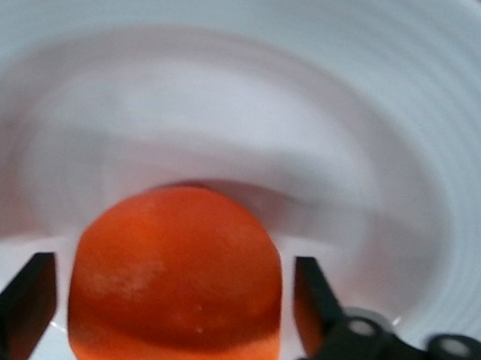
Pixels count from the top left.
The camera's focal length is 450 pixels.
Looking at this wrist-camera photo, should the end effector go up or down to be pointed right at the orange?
up
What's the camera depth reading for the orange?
~0.127 meters
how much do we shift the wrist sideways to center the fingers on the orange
0.003 meters to the right
